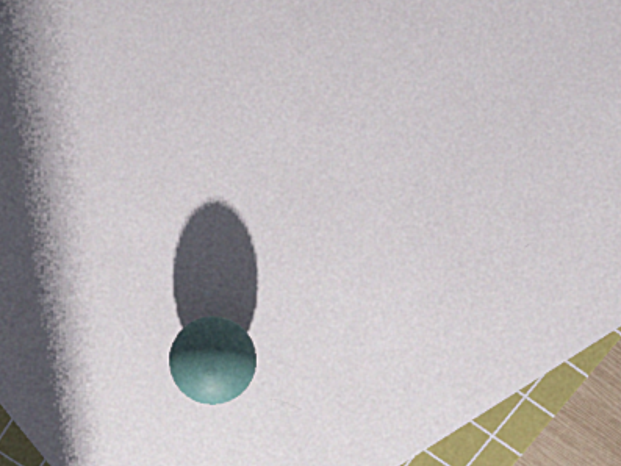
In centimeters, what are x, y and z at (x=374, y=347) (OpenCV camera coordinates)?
(2.5, 4.6, 22.6)

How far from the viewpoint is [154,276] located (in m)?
0.22

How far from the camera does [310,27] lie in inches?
8.49

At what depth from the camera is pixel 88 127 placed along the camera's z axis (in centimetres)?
21.0

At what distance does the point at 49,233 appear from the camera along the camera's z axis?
0.692 feet

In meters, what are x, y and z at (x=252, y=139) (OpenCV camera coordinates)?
(-0.022, -0.034, 0.216)

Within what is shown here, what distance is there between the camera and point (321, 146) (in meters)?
0.22

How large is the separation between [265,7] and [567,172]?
0.416ft

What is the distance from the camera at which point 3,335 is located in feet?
0.69

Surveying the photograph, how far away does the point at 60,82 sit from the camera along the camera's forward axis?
20.8 centimetres

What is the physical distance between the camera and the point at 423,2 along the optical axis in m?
0.22
